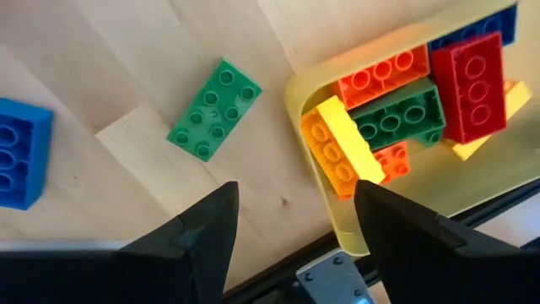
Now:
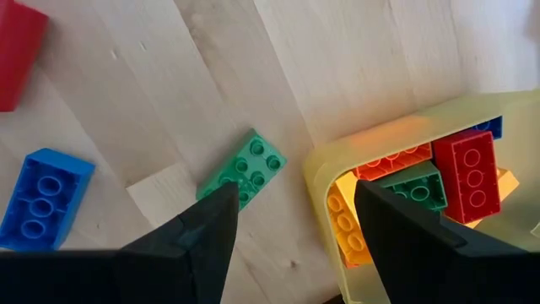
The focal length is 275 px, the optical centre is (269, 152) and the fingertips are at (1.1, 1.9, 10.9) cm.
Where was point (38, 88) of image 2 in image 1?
out of view
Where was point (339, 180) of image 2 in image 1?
[321, 105]
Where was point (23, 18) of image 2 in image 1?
out of view
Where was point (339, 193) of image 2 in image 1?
[323, 122]
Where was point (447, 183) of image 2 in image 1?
[445, 100]
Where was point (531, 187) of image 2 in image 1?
out of view
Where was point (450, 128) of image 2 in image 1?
[449, 26]
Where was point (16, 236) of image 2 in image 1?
out of view
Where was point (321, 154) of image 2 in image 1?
[299, 78]
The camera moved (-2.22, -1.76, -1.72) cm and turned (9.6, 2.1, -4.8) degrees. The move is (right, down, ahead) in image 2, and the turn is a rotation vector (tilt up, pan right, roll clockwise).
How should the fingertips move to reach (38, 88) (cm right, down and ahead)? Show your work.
Match in image 1: out of view, so can't triangulate
Depth ≈ 17.3 cm
Right of the camera ≈ -14.7 cm
Down from the camera ≈ -4.0 cm
From the fingertips = (right, down, depth) - fingertips = (-14.7, -4.0, 17.3) - (1.1, 1.9, 10.9) = (-15.8, -5.9, 6.4) cm
Would the fingertips close on that exact spot? no
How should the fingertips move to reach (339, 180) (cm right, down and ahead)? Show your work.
Match in image 1: (321, 105)
Lens distortion: small
Without the rotation = (321, 105) rotated by (-9.6, -2.1, 4.8) degrees = (312, 156)
Disparity in x = 312 - 339 = -27 px
Pixels from centre = 312 - 269 = 43 px
Depth = (focal length · move right - pixels from centre · move ahead) / disparity = (275 · (-2.22) - 43 · (-1.72)) / (-27) = (-610.5 - (-73.96)) / (-27) = -536.54 / (-27) = 19.9 cm
Right of the camera = (x - centre x) · depth / focal length = (339 - 269) · 19.9 / 275 = 5.1 cm
Down from the camera = (y - centre y) · depth / focal length = (180 - 152) · 19.9 / 275 = 2.0 cm
From the fingertips = (right, down, depth) - fingertips = (5.1, 2.0, 19.9) - (1.1, 1.9, 10.9) = (4.0, 0.1, 9.0) cm
Would the fingertips close on that exact spot? no
